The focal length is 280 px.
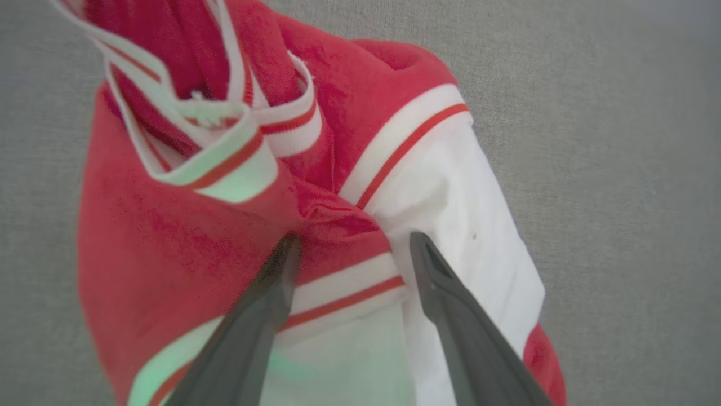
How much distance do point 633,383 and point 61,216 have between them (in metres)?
0.409

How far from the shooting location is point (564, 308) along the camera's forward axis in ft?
0.629

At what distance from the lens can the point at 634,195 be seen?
228mm

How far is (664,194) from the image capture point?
23.6cm

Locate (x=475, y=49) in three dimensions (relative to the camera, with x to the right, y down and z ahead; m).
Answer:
(0.103, -0.128, 0.239)

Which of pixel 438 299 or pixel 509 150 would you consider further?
pixel 509 150

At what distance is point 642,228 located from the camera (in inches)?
8.68

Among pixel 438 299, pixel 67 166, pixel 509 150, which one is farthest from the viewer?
pixel 509 150

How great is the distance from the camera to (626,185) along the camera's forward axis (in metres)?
0.229

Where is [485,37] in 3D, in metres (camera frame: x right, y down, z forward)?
(0.115, -0.143, 0.246)

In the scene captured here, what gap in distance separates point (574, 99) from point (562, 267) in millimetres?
153

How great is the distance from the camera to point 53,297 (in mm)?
150

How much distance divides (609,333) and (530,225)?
9.9cm

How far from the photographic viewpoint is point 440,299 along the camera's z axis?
0.076 meters

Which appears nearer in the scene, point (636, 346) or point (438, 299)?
point (438, 299)

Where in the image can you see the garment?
[186,237]

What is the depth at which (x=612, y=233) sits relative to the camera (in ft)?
0.699

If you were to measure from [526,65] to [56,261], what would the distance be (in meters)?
0.375
